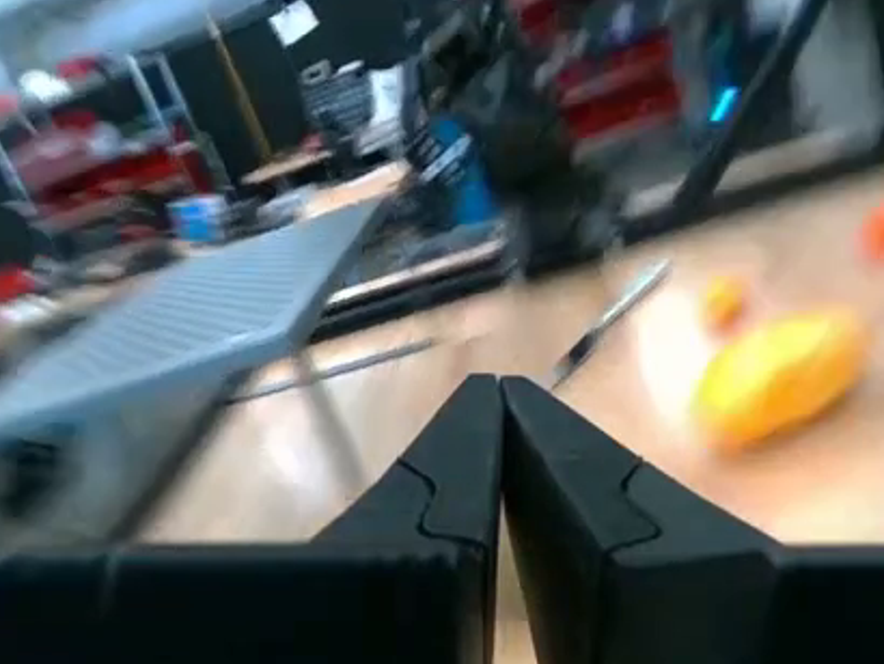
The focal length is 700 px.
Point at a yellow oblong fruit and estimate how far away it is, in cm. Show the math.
Location: (788, 367)
Opposite edges: (761, 328), (801, 424)
Span in the image = √((801 − 761)² + (424 − 328)²) = 104 px
Actual span ≈ 5.5 cm
Distance from the camera = focal length × actual span ÷ span in the image = 700 × 5.5 ÷ 104 = 37.0 cm
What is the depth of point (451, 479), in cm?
7.0
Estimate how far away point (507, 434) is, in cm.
8.9
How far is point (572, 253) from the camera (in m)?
0.74
